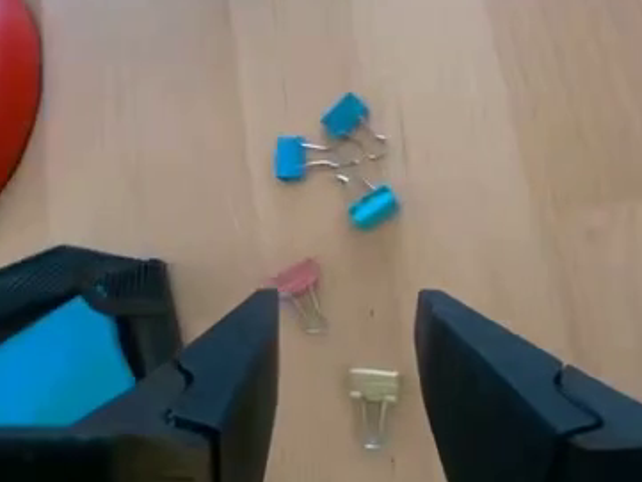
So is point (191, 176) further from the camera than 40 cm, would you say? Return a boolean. false
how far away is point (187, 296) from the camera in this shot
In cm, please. 21.2 cm
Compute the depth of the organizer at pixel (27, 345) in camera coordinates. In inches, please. 8.6 in
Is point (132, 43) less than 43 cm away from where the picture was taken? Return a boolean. true
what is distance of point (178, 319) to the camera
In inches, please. 8.3 in
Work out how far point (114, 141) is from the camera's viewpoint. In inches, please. 9.2 in
